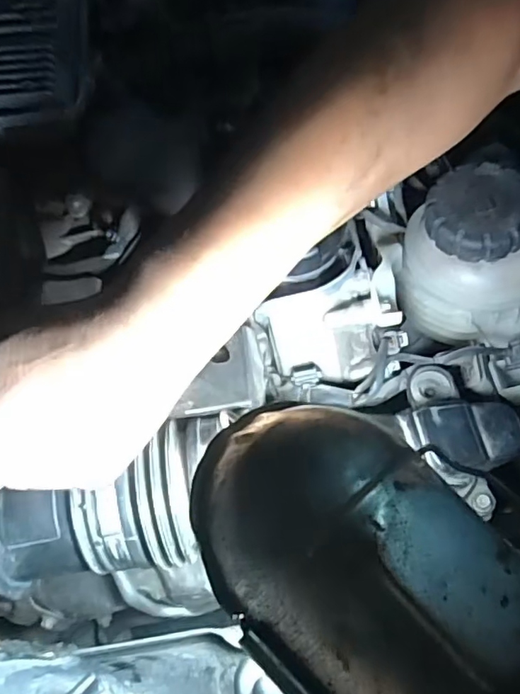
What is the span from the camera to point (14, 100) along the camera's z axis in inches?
15.08

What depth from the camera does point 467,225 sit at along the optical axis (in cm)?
34.5

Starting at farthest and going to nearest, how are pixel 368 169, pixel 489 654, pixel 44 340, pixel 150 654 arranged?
pixel 150 654
pixel 368 169
pixel 44 340
pixel 489 654

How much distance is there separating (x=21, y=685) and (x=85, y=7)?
415mm

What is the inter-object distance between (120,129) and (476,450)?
306mm

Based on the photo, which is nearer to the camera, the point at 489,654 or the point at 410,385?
the point at 489,654

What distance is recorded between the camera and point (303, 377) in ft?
1.137

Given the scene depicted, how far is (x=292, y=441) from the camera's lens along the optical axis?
164mm

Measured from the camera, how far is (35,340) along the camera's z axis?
0.241 metres

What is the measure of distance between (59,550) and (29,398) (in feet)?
0.317

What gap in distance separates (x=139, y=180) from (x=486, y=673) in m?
0.350

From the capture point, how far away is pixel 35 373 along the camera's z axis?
23.3 cm

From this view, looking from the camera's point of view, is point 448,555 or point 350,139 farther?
point 350,139

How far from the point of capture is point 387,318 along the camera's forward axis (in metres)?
0.341

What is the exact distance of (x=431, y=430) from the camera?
316 mm

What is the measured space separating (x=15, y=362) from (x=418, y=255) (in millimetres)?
260

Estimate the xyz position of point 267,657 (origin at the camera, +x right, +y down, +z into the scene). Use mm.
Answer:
(2, 84, 145)

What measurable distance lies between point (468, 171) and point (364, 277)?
100mm

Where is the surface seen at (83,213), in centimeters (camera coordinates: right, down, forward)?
(-12.3, -9.2, 43.1)

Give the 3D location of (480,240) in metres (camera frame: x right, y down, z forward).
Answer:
(0.136, -0.064, 0.340)

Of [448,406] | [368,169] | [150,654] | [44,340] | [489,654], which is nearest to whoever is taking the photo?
[489,654]

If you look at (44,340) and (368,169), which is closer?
(44,340)

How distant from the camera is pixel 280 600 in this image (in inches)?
5.70
